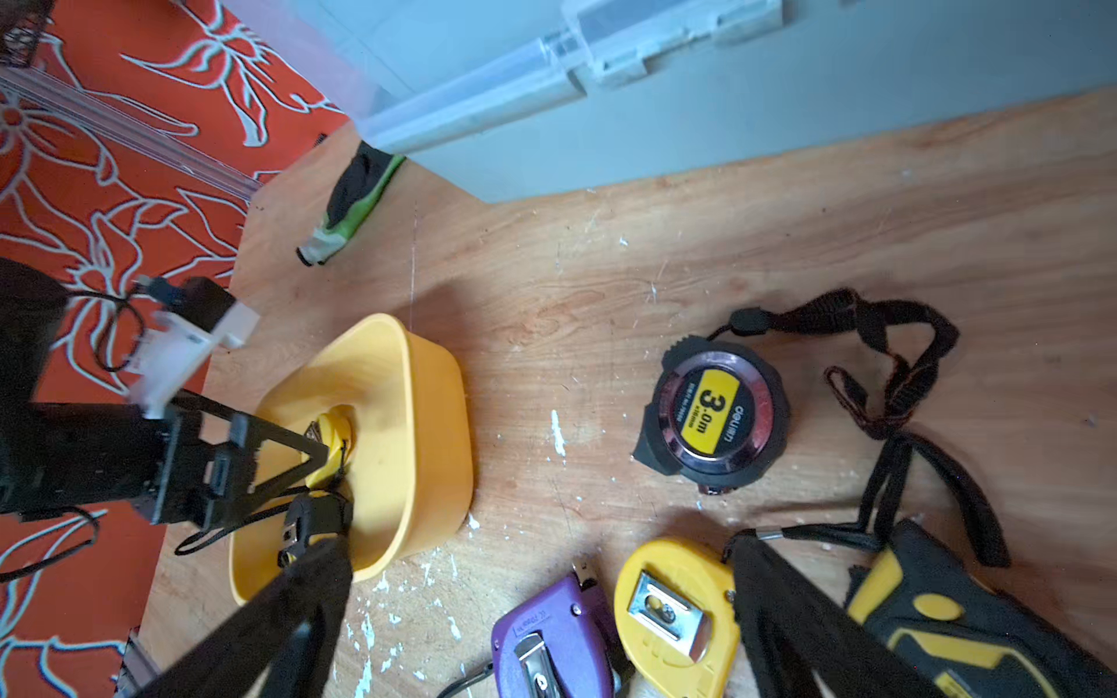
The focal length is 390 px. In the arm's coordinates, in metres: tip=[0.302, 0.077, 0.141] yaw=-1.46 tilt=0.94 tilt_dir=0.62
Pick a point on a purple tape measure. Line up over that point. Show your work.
Purple tape measure: pixel (557, 634)
Where the gripper would land: (692, 522)
Error right in the image ≈ -0.064 m
Error up in the image ≈ -0.049 m
Image right, in the arm's axes = (cos(yaw), sin(yaw)) = (cos(-1.46), sin(-1.46)) = (0.111, -0.994)
Image up, in the arm's axes = (-sin(yaw), cos(yaw)) = (0.994, 0.111)
Move = error right · image right + error up · image up = -0.064 · (0.111, -0.994) + (-0.049) · (0.994, 0.111) = (-0.056, 0.058) m
Target = tip + move = (0.302, 0.077) + (-0.056, 0.058) = (0.246, 0.135) m
Length of the move = √((-0.056)² + 0.058²) = 0.081 m
Already lined up (within 0.02 m)? 0.081 ≥ 0.02, so no
